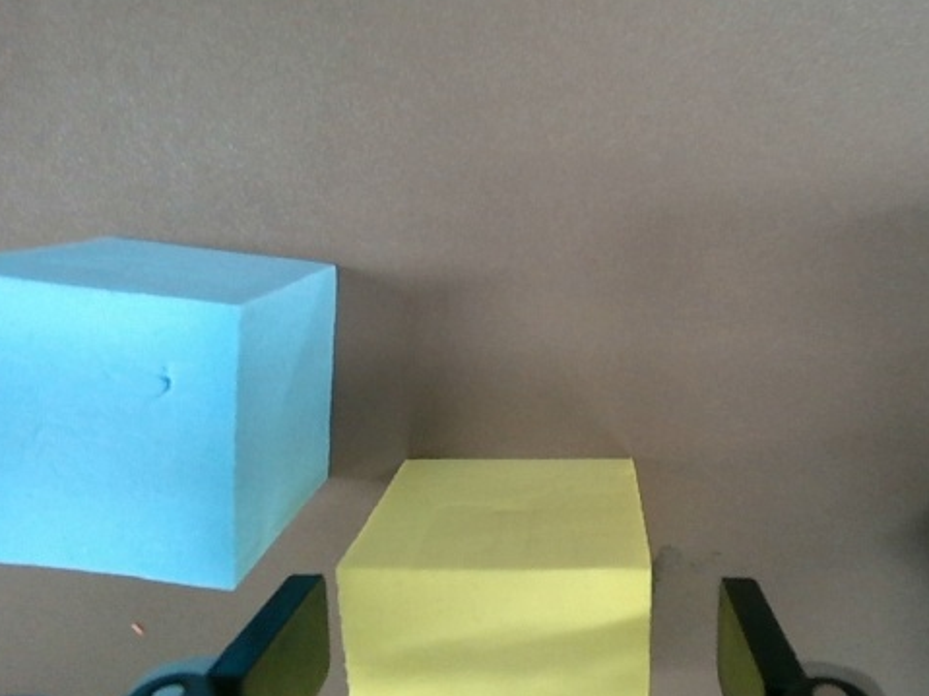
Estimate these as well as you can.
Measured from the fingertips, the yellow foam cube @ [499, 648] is 15 mm away.
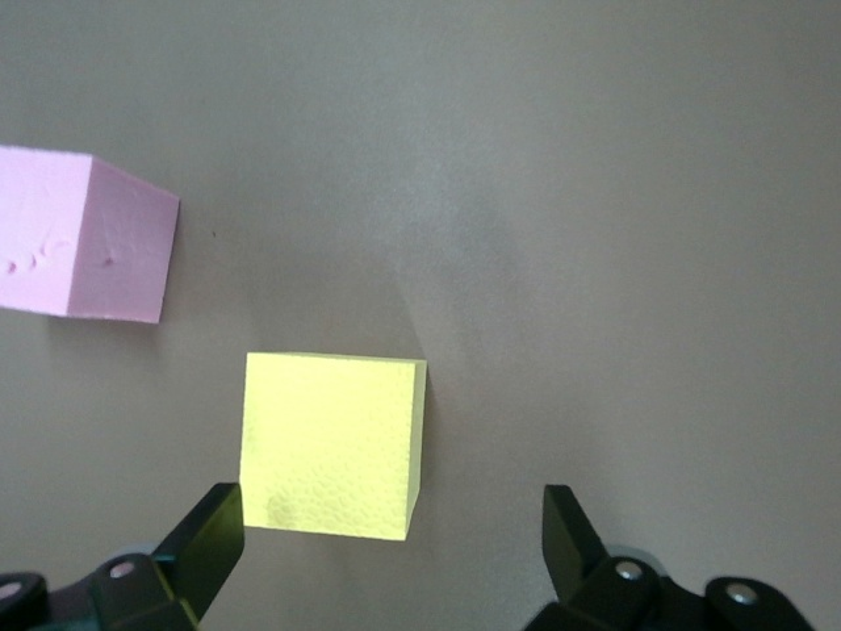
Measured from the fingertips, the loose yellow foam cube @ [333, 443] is 32 mm away.
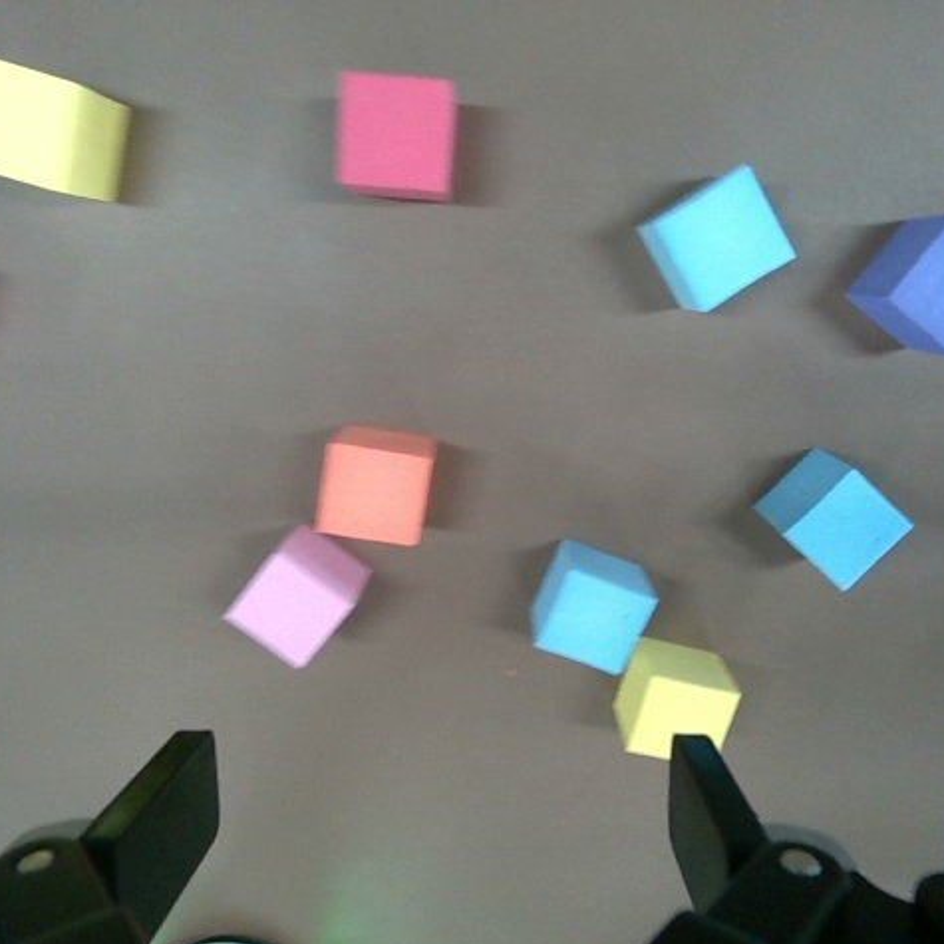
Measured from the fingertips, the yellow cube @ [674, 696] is 393 mm away.
